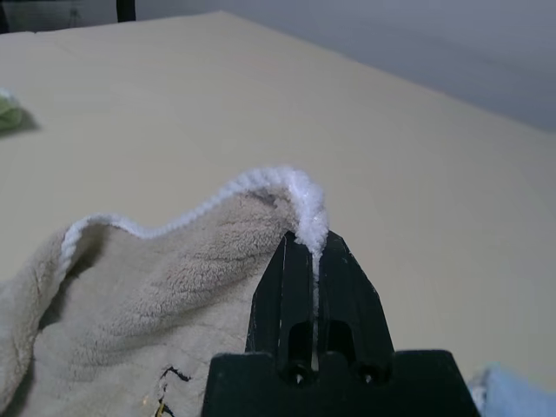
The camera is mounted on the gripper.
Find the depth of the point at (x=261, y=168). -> 49 cm.
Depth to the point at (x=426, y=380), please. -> 6 cm.
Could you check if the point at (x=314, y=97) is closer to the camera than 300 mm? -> No.
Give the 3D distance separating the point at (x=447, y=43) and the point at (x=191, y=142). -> 80 cm.
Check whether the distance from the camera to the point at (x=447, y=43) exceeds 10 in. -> Yes.
